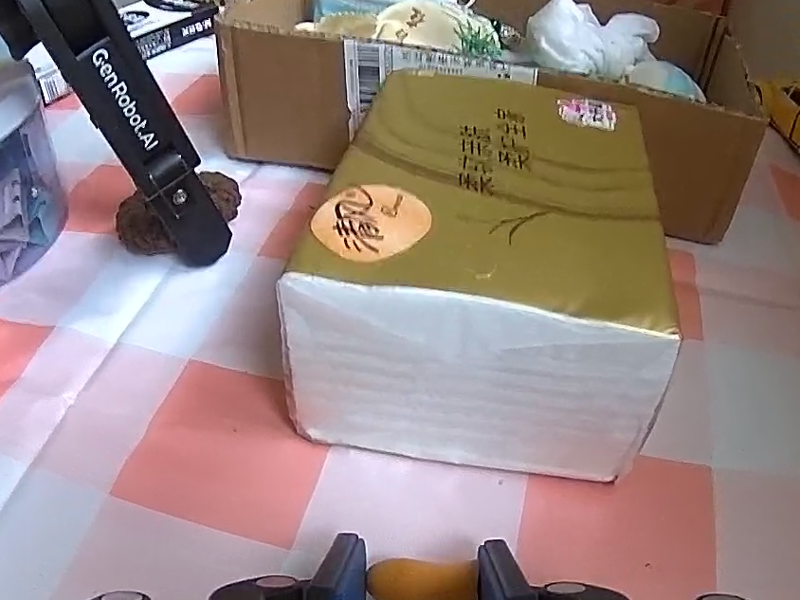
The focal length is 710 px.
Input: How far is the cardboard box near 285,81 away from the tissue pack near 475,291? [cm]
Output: 17
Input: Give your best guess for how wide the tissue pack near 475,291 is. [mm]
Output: 92
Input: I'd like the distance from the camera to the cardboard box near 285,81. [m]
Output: 0.27
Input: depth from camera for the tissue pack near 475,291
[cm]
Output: 16
